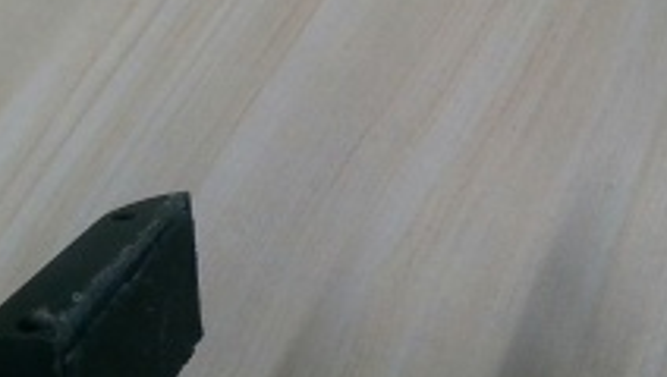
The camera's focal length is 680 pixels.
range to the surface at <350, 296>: 13.2 centimeters
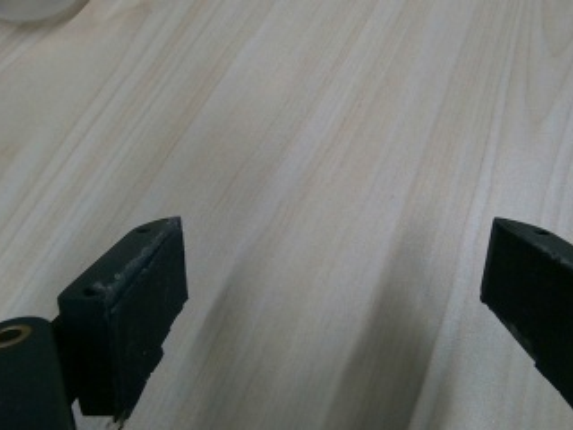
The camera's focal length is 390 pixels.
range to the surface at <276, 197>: 13.2 centimeters
